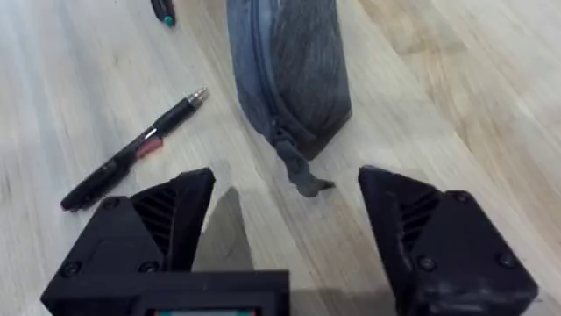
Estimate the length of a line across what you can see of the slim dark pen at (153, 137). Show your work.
True size ≈ 14.3 cm
Edge pixels: (66, 210), (208, 92)
Size in the image = √((208 − 66)² + (210 − 92)²) = 185 px
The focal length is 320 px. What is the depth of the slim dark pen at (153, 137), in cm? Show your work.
Distance from the camera = focal length × true size / size in the image = 320 × 14.3 / 185 = 24.7 cm
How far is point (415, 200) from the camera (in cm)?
14.6
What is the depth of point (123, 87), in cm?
28.3
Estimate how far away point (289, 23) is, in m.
0.177
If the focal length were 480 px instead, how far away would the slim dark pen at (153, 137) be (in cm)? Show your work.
Distance from the camera = focal length × true size / size in the image = 480 × 14.3 / 185 = 37.1 cm
